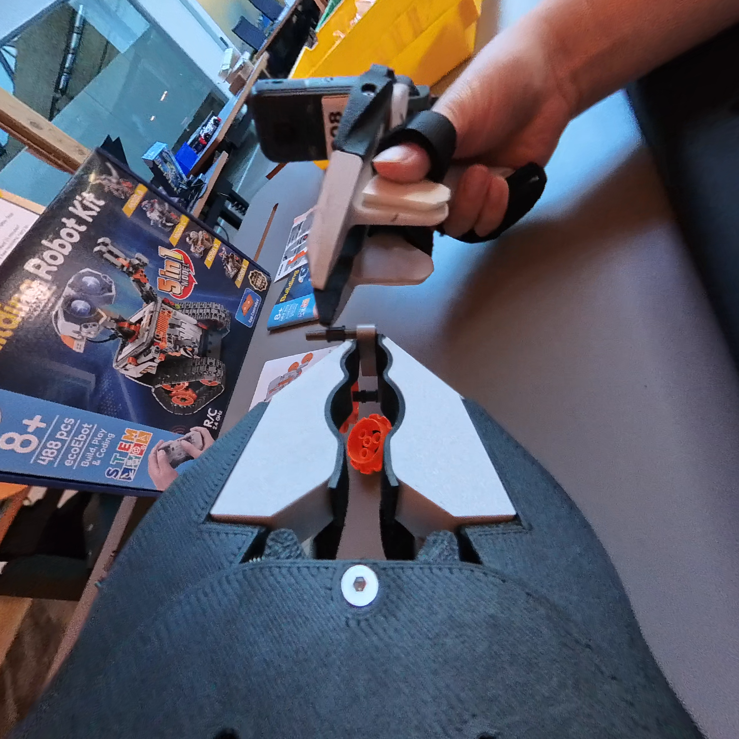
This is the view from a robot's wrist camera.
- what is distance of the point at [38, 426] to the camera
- I'd estimate 26.1 centimeters.
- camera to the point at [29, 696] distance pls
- Roughly 216.4 centimeters from the viewpoint.
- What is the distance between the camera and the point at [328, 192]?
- Close to 14.0 centimeters.
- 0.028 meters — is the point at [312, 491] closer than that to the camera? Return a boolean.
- false
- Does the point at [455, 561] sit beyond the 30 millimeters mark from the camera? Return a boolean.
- true
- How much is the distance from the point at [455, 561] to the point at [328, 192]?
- It's about 14.6 centimeters.
